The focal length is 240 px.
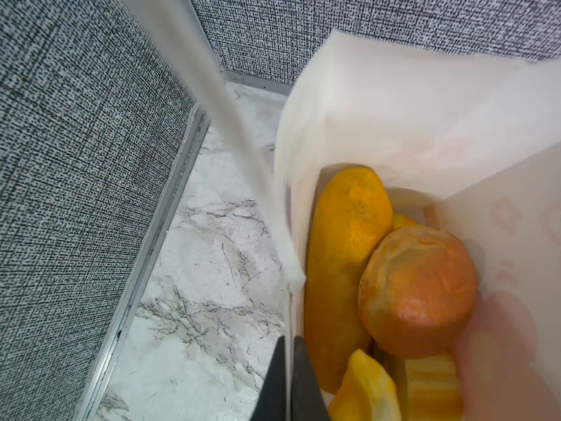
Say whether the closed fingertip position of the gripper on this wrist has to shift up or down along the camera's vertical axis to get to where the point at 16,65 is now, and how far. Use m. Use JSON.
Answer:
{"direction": "up", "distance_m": 0.175}

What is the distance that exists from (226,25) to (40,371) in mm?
504

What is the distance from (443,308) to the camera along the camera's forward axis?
133 millimetres

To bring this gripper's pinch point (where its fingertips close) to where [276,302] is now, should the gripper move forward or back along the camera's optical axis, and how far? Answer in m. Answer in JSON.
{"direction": "forward", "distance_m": 0.224}

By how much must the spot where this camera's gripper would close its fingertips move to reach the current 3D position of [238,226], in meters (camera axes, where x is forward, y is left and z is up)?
(0.254, 0.063, 0.030)

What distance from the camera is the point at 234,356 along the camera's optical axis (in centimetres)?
30.9

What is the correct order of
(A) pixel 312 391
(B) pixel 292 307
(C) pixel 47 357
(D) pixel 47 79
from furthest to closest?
(C) pixel 47 357, (D) pixel 47 79, (B) pixel 292 307, (A) pixel 312 391

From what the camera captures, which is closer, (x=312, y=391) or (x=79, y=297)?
(x=312, y=391)

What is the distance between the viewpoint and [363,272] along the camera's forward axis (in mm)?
156

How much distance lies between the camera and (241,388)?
30.0 centimetres

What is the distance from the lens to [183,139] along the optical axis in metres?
0.445

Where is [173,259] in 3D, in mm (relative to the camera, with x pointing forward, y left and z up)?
(349, 156, -68)

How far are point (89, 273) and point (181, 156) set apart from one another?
8.50 inches

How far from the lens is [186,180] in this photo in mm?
389

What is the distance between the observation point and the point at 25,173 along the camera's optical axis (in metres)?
0.248

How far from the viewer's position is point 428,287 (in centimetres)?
13.3

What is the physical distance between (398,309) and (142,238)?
1.385 feet

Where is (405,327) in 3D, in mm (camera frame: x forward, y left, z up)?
(134, -74, -64)

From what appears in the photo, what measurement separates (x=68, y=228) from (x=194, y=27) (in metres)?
0.322

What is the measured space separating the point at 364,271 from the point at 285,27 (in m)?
0.324

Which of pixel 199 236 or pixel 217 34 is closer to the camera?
pixel 199 236

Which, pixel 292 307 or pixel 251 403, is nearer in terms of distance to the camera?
pixel 292 307

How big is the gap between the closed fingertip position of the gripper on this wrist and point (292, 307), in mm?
17

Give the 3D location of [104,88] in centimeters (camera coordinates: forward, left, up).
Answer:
(30.0, 21.4, 13.8)

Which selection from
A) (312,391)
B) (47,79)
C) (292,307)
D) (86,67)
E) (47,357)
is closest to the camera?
(312,391)

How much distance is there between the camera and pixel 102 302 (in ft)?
1.226

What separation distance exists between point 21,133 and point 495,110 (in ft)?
1.192
